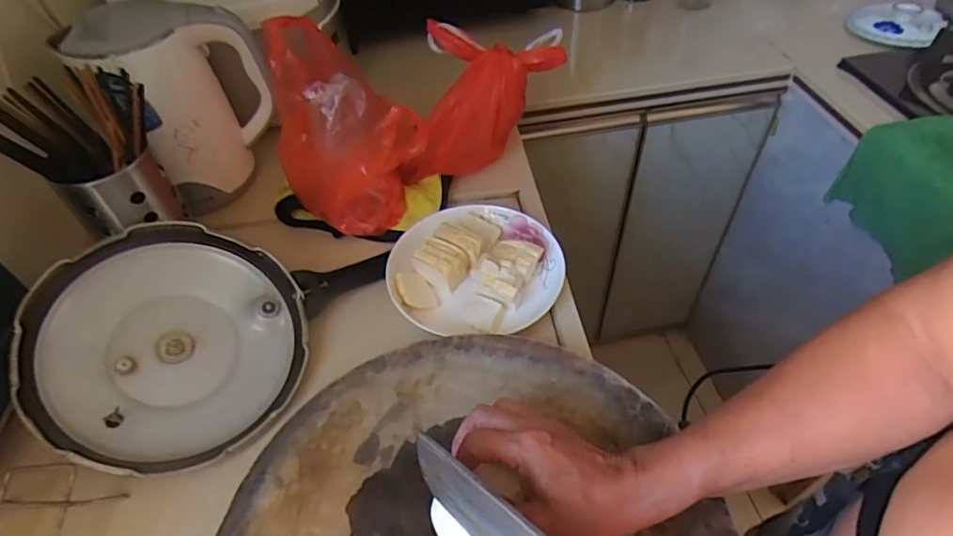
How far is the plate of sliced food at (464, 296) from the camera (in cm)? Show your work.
Edge pixels: (385, 269), (565, 269)
True span ≈ 20.8 cm
Span in the image = 565 - 385 = 180 px
Focal length ≈ 540 px
Distance from the camera = focal length * true span / span in the image = 540 * 20.8 / 180 = 62.4 cm
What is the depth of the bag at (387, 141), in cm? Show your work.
Edge pixels: (268, 59), (567, 59)
True span ≈ 36.3 cm
Span in the image = 567 - 268 = 299 px
Distance from the camera = focal length * true span / span in the image = 540 * 36.3 / 299 = 65.6 cm
